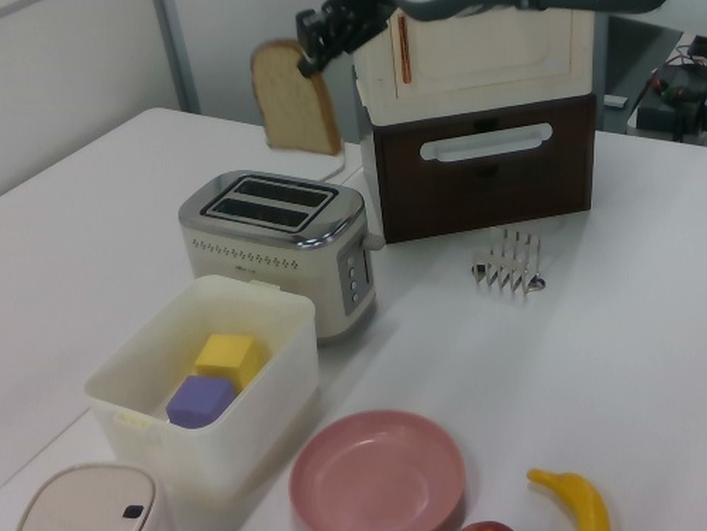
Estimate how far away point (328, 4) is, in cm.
93.5
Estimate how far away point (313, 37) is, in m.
0.943
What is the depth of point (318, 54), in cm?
98.9
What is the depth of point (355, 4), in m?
0.915
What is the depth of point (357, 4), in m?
0.914
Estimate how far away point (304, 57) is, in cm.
100.7
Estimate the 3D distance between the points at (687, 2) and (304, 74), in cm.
49.5
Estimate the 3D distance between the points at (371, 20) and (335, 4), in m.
0.041
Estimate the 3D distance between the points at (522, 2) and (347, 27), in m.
0.295
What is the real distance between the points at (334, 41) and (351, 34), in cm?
2.7
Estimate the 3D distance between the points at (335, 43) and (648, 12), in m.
0.406
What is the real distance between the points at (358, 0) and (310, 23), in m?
0.060
